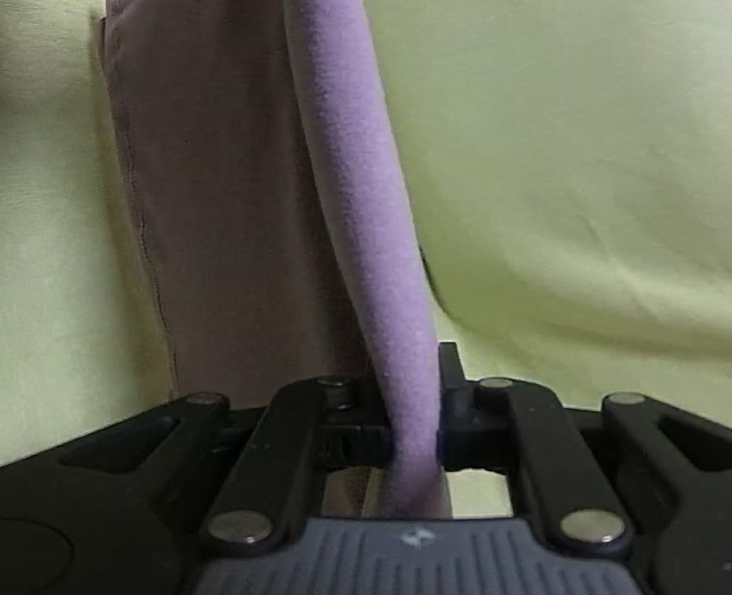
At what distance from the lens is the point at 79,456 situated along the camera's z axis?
77mm

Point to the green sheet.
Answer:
[590,57]

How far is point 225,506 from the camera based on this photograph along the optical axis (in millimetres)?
67

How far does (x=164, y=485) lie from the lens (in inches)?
2.74

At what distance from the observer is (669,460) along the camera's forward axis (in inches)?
2.71

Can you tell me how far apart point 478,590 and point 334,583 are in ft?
0.046

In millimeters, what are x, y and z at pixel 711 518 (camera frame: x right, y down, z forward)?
(38, 27, 57)

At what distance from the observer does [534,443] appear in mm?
77

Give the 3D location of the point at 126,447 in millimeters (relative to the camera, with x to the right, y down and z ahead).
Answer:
(-35, 23, 82)

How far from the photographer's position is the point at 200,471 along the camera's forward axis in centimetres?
7.8

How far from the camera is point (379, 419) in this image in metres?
0.097

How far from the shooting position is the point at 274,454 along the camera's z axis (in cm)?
7.7

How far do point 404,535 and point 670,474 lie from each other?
3.4 centimetres
